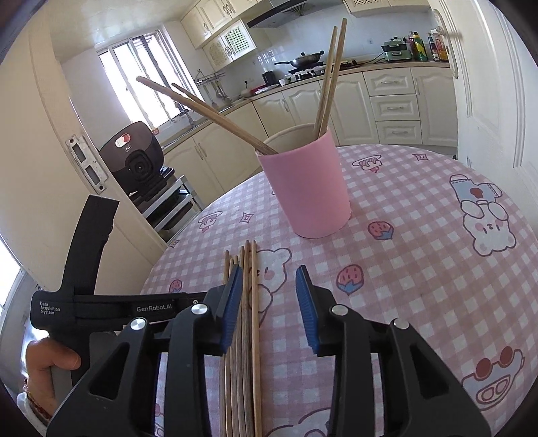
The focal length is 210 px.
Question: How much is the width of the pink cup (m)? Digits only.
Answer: 0.074

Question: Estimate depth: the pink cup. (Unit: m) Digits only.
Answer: 0.184

